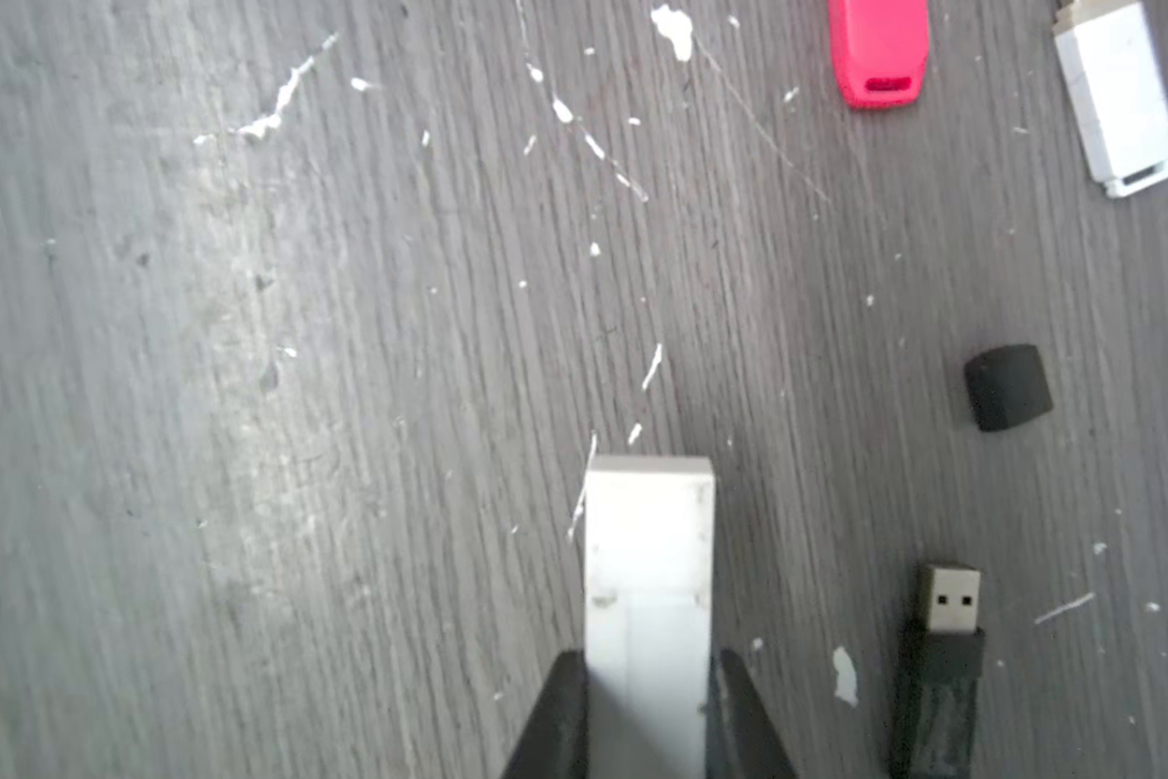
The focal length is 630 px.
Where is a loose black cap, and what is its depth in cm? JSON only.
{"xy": [1007, 388], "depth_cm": 13.7}
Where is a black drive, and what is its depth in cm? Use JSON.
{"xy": [939, 689], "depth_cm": 13.4}
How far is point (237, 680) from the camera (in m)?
0.12
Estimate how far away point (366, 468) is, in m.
0.12
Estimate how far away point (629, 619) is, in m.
0.08
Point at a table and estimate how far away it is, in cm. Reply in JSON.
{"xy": [180, 339], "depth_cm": 11.7}
